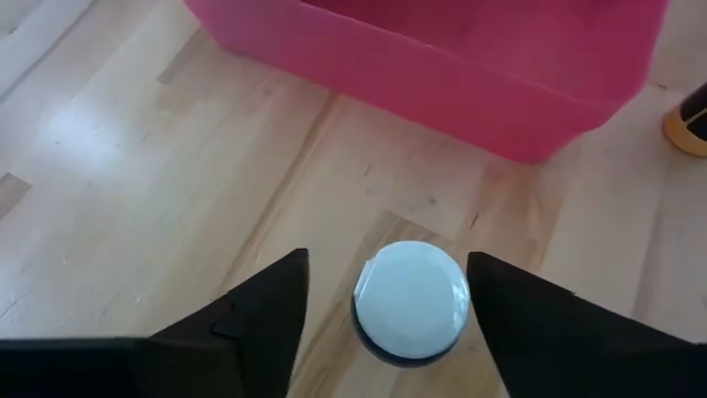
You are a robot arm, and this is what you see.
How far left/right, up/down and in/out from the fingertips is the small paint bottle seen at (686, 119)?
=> Right: 16.1 centimetres, up: 3.3 centimetres and forward: 9.1 centimetres.
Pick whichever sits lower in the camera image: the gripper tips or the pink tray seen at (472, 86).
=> The gripper tips.
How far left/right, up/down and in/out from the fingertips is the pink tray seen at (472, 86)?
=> Right: 4.0 centimetres, up: 5.0 centimetres and forward: 6.7 centimetres.
